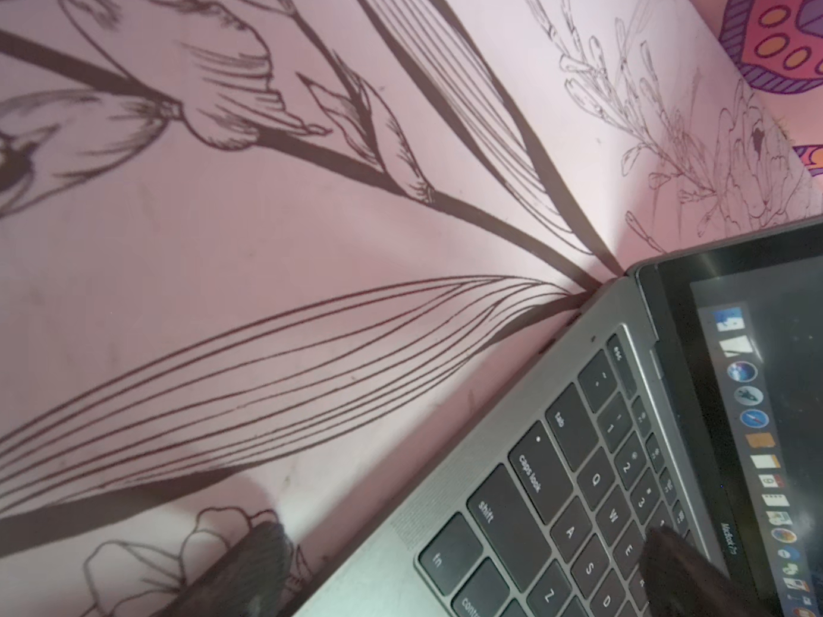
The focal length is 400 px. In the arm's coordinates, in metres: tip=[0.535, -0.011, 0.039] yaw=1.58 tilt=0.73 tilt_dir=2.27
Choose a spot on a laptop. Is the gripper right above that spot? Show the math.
Laptop: at (371, 614)
Spot straight below the gripper: (430, 516)
Offset right in the picture ~ -0.016 m
Offset up in the picture ~ -0.020 m
Picture right, in the arm's axes = (cos(yaw), sin(yaw)) = (cos(1.58), sin(1.58)) = (-0.009, 1.000)
Picture up, in the arm's axes = (-sin(yaw), cos(yaw)) = (-1.000, -0.009)
Move = offset right * picture right + offset up * picture up = -0.016 * (-0.009, 1.000) + (-0.020) * (-1.000, -0.009) = (0.020, -0.016) m
New position = tip + move = (0.535, -0.011) + (0.020, -0.016) = (0.555, -0.027) m
Distance to move = sqrt(0.020**2 + (-0.016)**2) = 0.026 m
Lined up (within 0.02 m)? 0.026 >= 0.02, so no
